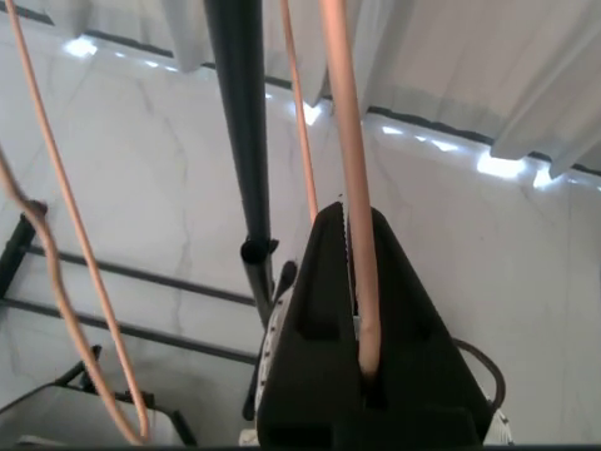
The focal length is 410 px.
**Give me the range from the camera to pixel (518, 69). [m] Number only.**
1.053

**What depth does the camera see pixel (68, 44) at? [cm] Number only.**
133.9

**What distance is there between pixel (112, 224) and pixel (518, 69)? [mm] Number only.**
1186

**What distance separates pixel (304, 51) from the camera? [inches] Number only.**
46.2

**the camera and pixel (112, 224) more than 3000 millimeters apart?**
Nope

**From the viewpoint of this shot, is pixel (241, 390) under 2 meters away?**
Yep

